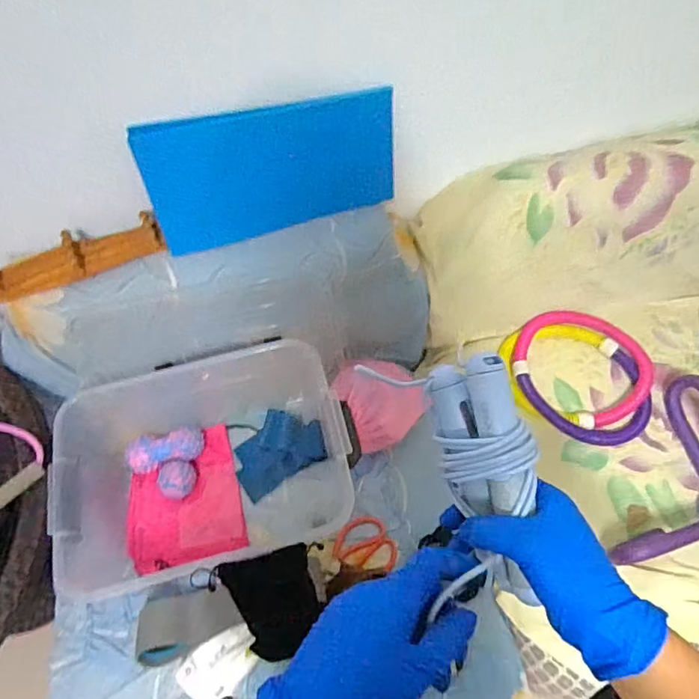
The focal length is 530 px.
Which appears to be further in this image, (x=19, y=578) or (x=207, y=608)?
(x=207, y=608)

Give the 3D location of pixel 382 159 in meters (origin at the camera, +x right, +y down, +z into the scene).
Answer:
(0.053, -0.308, 0.856)

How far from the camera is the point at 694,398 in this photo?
105.2cm

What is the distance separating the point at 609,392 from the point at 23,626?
1323 mm

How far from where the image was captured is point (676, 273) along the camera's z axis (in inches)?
43.83

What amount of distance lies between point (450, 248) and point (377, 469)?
1.453ft

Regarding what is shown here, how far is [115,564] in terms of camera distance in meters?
0.971

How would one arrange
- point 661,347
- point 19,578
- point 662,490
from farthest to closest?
point 661,347 → point 662,490 → point 19,578

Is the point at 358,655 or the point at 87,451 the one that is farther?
the point at 87,451

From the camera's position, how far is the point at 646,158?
3.032 feet

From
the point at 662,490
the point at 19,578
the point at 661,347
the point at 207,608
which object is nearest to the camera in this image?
the point at 19,578

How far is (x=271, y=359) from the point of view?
40.22 inches

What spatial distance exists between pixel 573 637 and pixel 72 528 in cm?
77.1

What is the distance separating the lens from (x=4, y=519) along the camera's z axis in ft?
2.565

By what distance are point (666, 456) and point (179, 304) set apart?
0.962 m

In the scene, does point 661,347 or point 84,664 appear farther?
point 661,347

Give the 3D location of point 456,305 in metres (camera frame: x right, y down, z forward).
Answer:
(0.217, -0.089, 1.071)

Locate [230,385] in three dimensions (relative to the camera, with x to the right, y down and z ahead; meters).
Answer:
(-0.235, 0.071, 1.043)

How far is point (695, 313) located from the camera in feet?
3.762

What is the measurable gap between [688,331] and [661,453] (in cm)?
28.8

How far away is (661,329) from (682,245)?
7.59 inches

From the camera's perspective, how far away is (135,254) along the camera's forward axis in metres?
0.884

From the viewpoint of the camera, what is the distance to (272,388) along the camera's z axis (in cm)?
104.4
